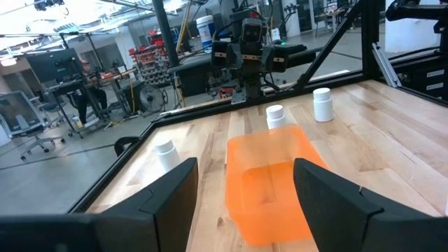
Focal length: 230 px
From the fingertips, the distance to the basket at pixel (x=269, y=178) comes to 0.307 metres.
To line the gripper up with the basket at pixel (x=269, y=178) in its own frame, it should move 0.067 metres right and 0.164 metres down.
